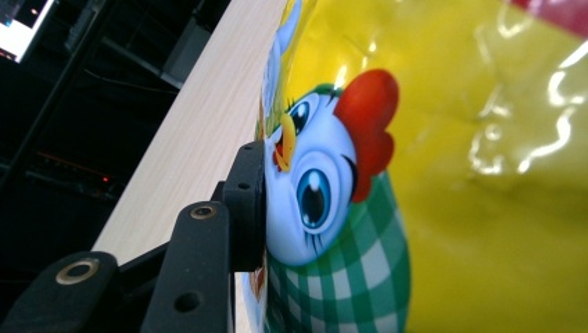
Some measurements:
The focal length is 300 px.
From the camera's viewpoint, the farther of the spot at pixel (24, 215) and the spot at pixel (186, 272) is the spot at pixel (24, 215).
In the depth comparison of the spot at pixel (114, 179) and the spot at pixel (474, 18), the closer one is the spot at pixel (474, 18).
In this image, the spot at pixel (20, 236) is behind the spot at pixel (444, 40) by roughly 1.28 m.
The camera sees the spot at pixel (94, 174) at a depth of 1.79 m.
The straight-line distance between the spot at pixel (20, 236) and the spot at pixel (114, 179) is 0.58 m.
